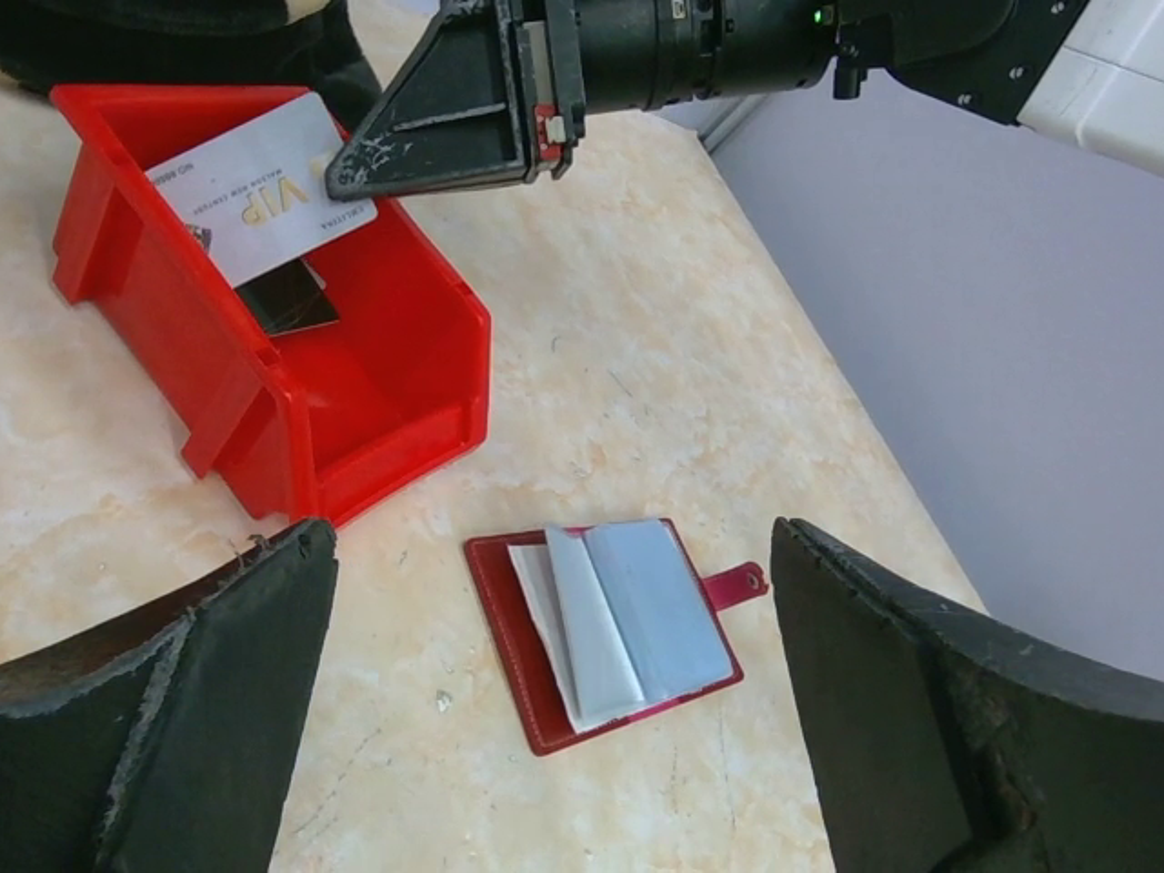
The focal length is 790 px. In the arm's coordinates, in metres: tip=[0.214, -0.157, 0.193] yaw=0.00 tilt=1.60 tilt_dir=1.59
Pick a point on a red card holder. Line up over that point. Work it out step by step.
Red card holder: pixel (733, 586)
Spot straight below the gripper: (235, 796)
Gap right in the picture ≈ 0.248 m
Gap up in the picture ≈ 0.162 m
Picture right, in the arm's axes = (cos(yaw), sin(yaw)) = (cos(0.00), sin(0.00)) = (1.000, 0.000)
Picture up, in the arm's axes = (-sin(yaw), cos(yaw)) = (0.000, 1.000)
Move = gap right × picture right + gap up × picture up = 0.248 × (1.000, 0.000) + 0.162 × (0.000, 1.000) = (0.248, 0.162) m
New position = tip + move = (0.214, -0.157) + (0.248, 0.162) = (0.462, 0.005) m
Length of the move = √(0.248² + 0.162²) = 0.296 m
Lined up already (within 0.02 m)? 0.296 ≥ 0.02, so no
